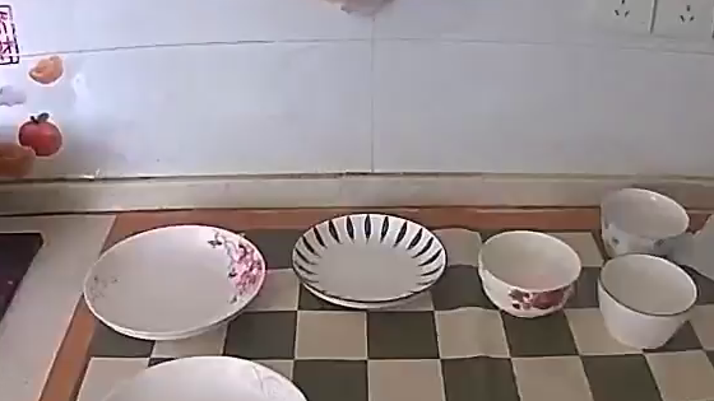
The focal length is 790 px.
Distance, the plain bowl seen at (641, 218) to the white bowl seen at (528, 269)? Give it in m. About 0.178 meters, straight-line.
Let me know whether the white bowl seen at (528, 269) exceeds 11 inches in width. Nope
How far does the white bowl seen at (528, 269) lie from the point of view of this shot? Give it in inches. The camera is 33.8 inches from the white bowl seen at (528, 269).
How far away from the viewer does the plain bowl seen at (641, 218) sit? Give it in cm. 89.9 centimeters or so.
